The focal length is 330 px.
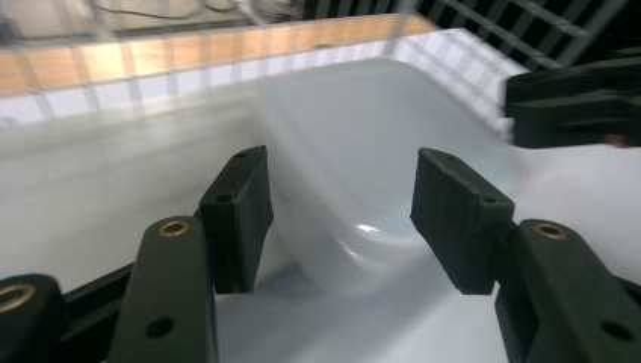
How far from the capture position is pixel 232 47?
0.37 m

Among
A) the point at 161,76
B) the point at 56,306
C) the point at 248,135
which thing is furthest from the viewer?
the point at 161,76

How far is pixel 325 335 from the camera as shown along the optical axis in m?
0.17

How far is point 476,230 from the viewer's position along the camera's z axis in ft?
0.26

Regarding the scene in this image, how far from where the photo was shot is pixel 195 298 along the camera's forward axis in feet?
0.18

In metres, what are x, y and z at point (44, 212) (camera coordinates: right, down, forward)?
(-0.138, 0.015, 0.162)

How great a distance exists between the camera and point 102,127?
0.689ft

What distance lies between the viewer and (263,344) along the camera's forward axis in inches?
6.29

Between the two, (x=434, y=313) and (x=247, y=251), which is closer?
(x=247, y=251)

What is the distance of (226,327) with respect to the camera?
0.526ft

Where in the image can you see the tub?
(362, 174)

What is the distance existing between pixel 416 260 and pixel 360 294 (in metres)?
0.05

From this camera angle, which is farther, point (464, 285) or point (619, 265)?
point (619, 265)

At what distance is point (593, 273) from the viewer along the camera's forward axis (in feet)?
0.20

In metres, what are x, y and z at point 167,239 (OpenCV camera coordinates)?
(-0.033, 0.012, 0.070)

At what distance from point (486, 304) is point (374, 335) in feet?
0.26

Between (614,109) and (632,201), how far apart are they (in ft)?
0.79

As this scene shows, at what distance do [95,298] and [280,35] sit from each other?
15.71 inches
